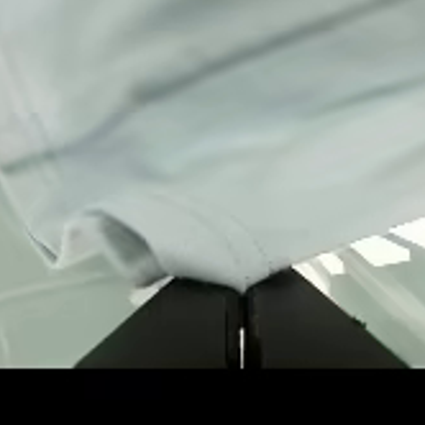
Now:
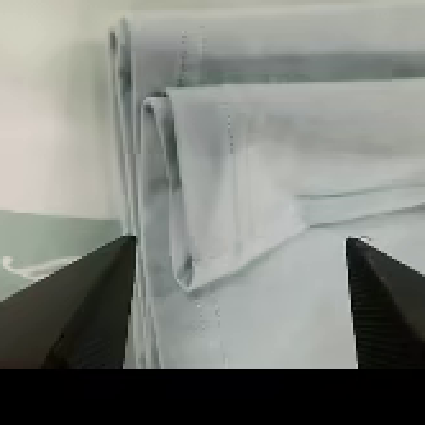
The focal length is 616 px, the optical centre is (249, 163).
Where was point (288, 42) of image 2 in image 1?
out of view
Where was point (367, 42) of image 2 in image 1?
out of view
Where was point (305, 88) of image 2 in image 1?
out of view
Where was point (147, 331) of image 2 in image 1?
out of view
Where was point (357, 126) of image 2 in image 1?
out of view
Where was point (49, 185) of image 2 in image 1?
out of view
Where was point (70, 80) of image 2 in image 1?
out of view
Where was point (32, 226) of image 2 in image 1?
out of view
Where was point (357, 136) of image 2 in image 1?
out of view
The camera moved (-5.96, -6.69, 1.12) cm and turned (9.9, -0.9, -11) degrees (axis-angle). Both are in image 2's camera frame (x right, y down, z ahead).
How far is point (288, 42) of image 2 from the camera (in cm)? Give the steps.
In image 1: out of view, so can't triangulate
Estimated depth ≈ 20.8 cm
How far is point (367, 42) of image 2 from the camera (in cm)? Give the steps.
In image 1: out of view, so can't triangulate
Estimated depth ≈ 21.9 cm
